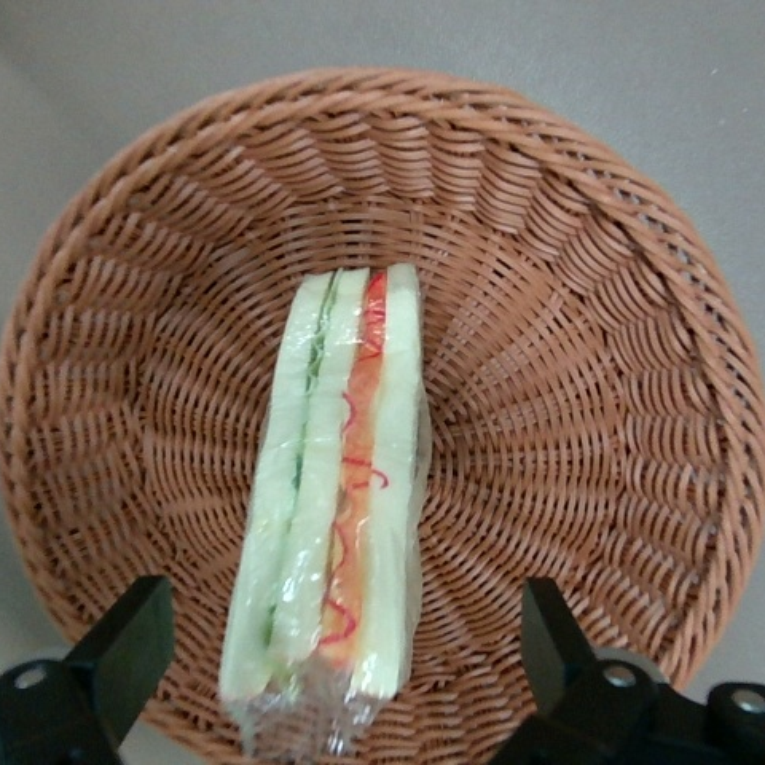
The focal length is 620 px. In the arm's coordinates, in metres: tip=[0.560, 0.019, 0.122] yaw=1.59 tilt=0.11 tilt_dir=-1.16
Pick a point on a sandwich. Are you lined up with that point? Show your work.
Sandwich: pixel (338, 510)
Spot straight below the gripper: (360, 562)
Error right in the image ~ -0.008 m
Error up in the image ~ 0.011 m
Image right, in the arm's axes = (cos(yaw), sin(yaw)) = (cos(1.59), sin(1.59)) = (-0.019, 1.000)
Image up, in the arm's axes = (-sin(yaw), cos(yaw)) = (-1.000, -0.019)
Move = error right * image right + error up * image up = -0.008 * (-0.019, 1.000) + 0.011 * (-1.000, -0.019) = (-0.011, -0.008) m
Target = tip + move = (0.560, 0.019) + (-0.011, -0.008) = (0.549, 0.011) m
Length of the move = sqrt((-0.011)**2 + (-0.008)**2) = 0.014 m
Lined up (within 0.02 m)? 0.014 < 0.02, so yes
